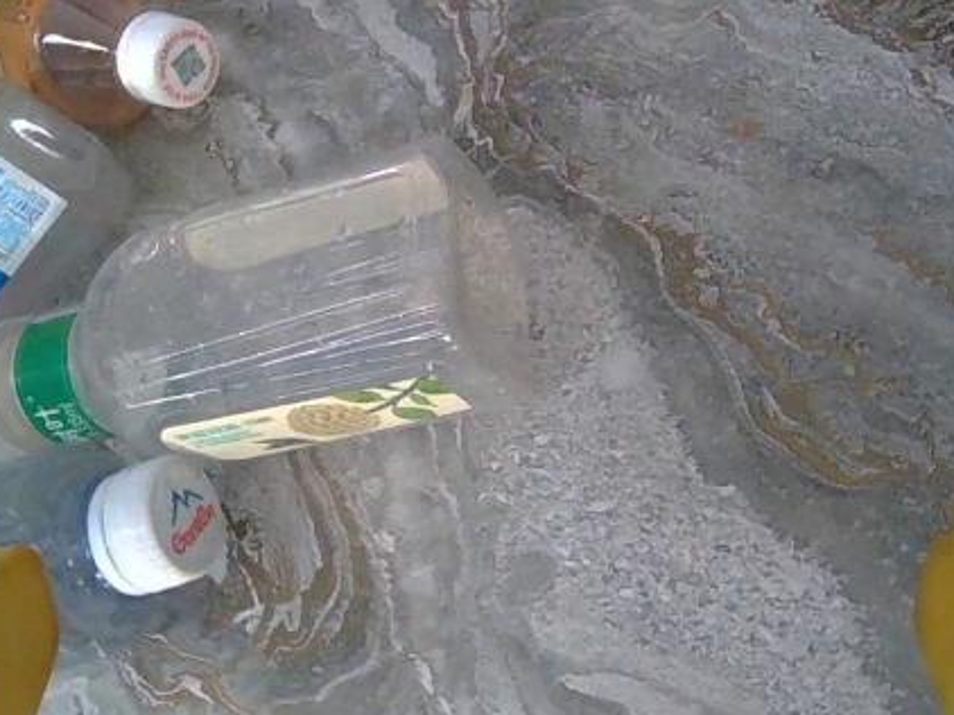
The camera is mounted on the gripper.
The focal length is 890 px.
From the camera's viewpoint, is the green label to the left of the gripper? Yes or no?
yes

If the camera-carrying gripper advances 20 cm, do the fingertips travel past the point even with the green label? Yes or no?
yes

